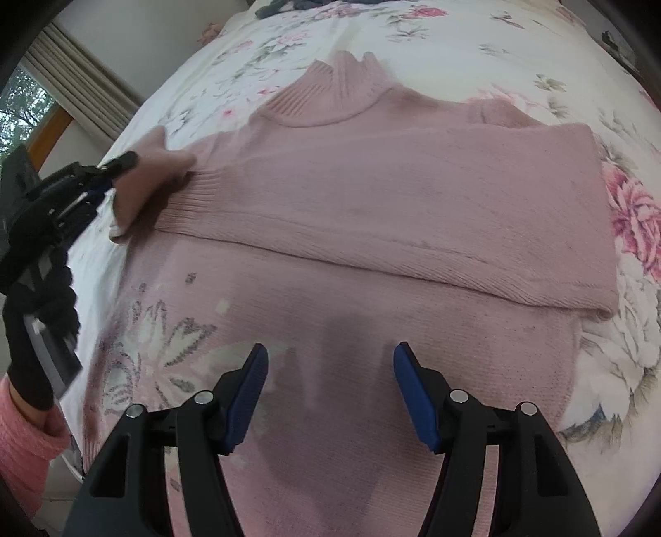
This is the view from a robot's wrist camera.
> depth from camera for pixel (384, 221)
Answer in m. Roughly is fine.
Its depth is about 0.16 metres.
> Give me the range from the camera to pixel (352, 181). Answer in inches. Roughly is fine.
It's about 7 inches away.
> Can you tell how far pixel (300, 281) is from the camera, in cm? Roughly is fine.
Maybe 16 centimetres.
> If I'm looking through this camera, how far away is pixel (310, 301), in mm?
The depth is 153 millimetres.
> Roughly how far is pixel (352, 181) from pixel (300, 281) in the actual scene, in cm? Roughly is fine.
Close to 8 centimetres.
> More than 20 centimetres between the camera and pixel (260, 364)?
Nope.
